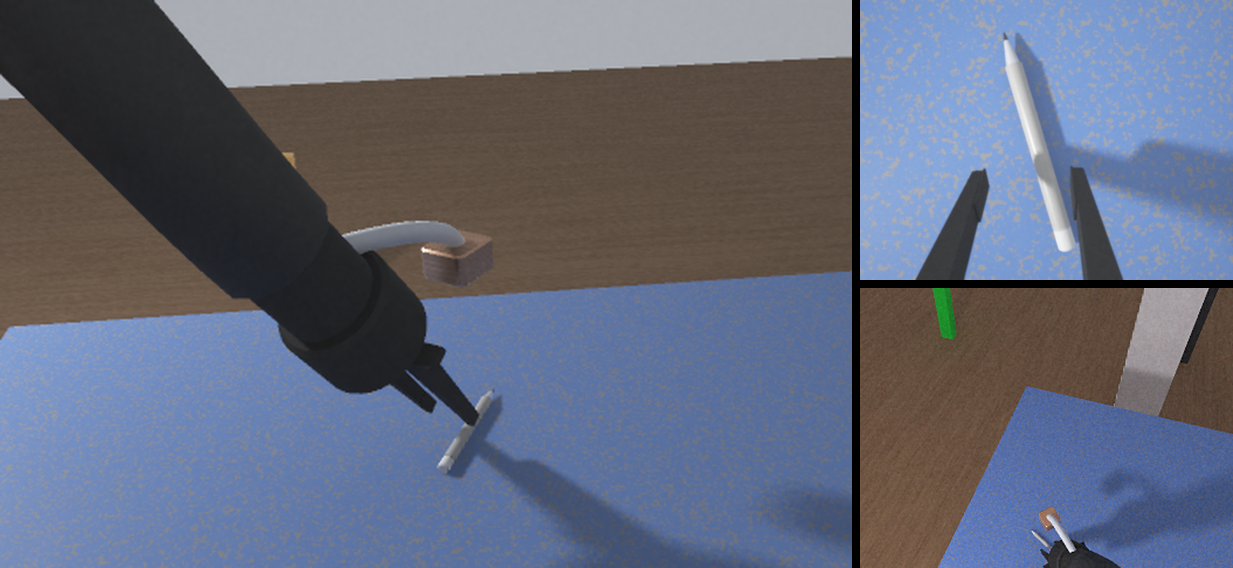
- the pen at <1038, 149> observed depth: 4.9 in
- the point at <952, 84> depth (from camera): 5.2 in
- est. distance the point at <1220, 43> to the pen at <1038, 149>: 4.5 in
